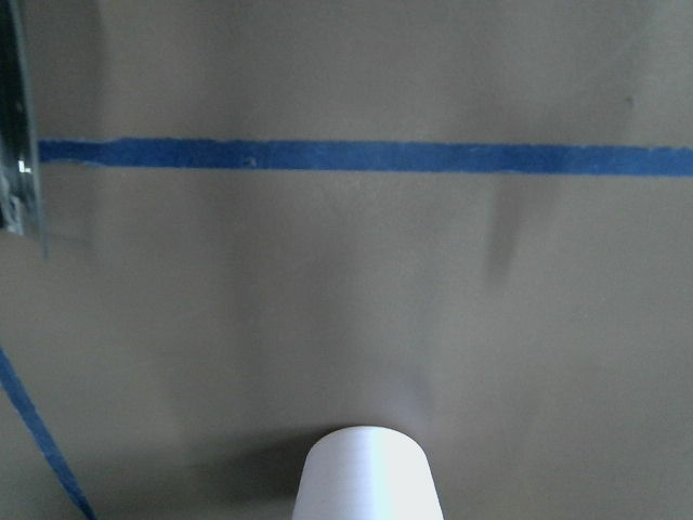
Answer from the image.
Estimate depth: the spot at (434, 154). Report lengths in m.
0.149
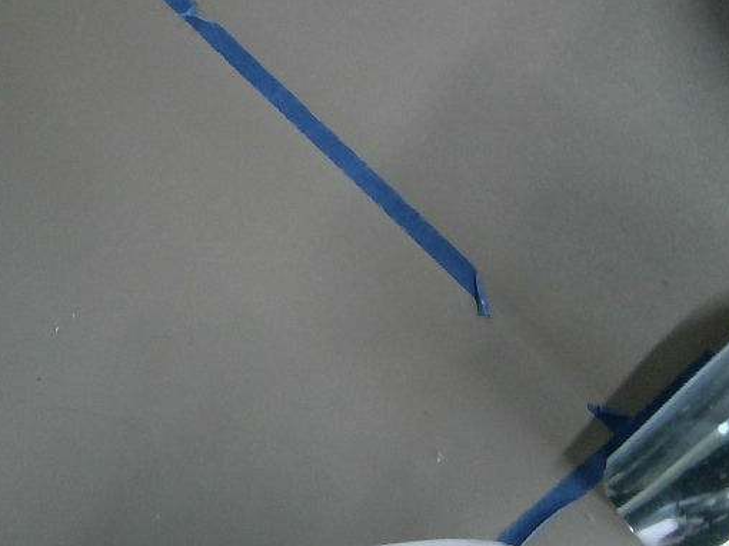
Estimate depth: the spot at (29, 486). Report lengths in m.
0.346
